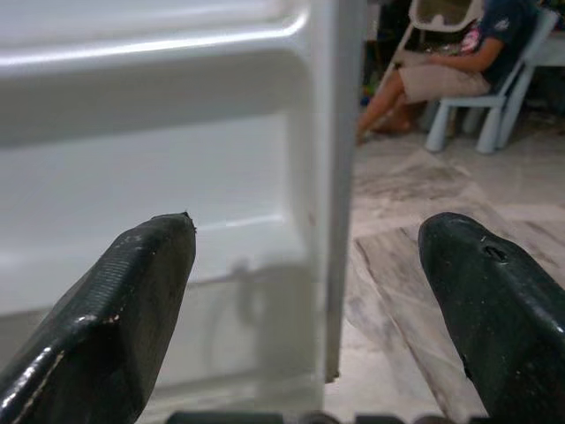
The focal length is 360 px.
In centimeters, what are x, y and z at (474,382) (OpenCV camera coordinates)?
(4.0, 3.6, 7.5)

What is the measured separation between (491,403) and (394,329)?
995 mm

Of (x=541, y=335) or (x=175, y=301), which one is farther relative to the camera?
(x=175, y=301)

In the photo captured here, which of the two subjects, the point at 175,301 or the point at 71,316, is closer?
the point at 71,316

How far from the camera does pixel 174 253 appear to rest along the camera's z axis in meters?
0.085

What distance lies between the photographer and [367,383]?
894 millimetres

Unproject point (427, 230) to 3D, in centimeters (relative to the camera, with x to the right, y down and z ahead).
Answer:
(4.0, 0.5, 10.1)

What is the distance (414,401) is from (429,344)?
157 mm

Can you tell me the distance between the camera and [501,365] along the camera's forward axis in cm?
6.7

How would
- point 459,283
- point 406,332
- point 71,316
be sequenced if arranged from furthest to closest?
1. point 406,332
2. point 459,283
3. point 71,316

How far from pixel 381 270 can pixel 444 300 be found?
1.079 meters

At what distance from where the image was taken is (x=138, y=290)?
6.6 centimetres

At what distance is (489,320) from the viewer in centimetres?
7.1

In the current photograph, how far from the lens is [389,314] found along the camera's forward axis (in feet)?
3.340

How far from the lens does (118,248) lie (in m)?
0.072

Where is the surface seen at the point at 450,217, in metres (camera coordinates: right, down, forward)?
(0.044, 0.002, 0.095)

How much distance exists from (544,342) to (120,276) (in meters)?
0.072

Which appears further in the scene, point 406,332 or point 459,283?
point 406,332

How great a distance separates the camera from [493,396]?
0.070 metres

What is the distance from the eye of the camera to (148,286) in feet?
0.230

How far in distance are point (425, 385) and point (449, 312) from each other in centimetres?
95.0

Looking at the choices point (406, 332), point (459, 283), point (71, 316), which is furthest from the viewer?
point (406, 332)
